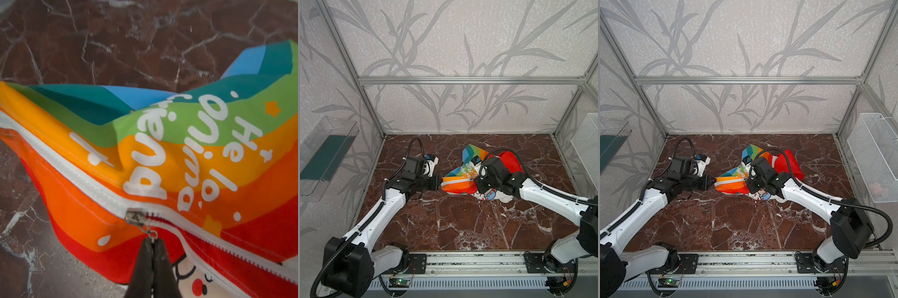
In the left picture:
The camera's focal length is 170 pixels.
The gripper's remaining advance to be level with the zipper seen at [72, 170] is 2.7 centimeters.
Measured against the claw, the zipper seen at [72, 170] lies left.
